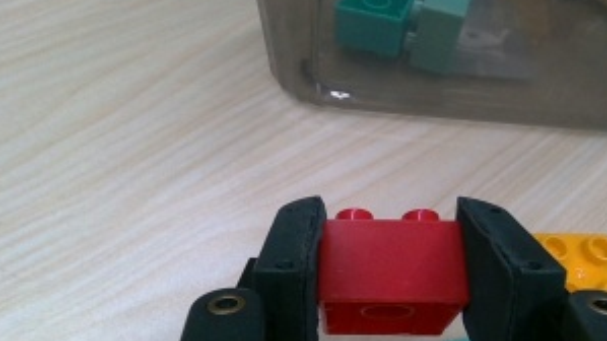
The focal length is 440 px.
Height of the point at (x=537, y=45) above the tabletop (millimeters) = 42
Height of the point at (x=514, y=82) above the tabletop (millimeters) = 27
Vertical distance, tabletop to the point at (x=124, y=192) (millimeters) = 0
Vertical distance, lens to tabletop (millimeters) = 146
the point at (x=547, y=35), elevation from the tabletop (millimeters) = 47
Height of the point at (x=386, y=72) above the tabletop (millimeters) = 25
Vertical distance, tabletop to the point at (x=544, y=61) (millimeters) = 37
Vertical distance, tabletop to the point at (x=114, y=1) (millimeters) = 0
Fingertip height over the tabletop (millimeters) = 47
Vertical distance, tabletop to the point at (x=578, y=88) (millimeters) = 28
